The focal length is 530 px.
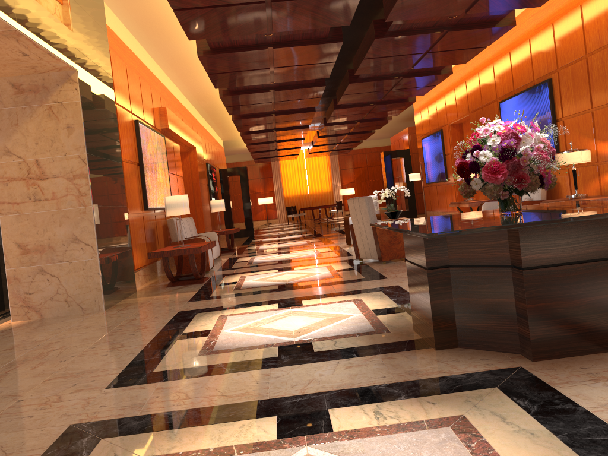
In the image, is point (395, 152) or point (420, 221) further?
point (395, 152)

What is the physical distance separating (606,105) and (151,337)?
6.88m

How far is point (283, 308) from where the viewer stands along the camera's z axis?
4.95m

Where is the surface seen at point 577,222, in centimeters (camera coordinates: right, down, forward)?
(144, 8, 277)

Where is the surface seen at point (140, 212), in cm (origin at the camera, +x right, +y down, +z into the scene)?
(-253, 9, 813)

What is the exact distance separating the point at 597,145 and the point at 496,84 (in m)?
3.53

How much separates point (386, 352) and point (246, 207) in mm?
15720

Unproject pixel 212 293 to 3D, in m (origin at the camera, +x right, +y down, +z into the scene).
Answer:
(-1.11, 1.05, 6.41)

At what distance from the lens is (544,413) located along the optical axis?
2.15 meters

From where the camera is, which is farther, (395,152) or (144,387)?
(395,152)

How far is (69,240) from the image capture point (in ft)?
19.4

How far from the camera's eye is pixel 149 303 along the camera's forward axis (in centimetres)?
616

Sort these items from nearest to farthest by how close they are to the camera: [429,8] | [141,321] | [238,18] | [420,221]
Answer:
[420,221]
[141,321]
[238,18]
[429,8]

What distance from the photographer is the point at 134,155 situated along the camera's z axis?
8.16 m

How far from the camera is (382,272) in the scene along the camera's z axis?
6507 mm

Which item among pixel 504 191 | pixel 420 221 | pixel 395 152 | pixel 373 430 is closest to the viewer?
pixel 373 430

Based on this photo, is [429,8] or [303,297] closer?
[303,297]

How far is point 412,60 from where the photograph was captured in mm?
9373

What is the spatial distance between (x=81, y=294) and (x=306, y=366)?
3775 millimetres

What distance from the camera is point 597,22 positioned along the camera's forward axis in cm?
746

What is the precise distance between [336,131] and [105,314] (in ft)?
43.4

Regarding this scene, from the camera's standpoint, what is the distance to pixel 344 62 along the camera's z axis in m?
12.4

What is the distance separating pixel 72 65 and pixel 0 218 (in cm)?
189
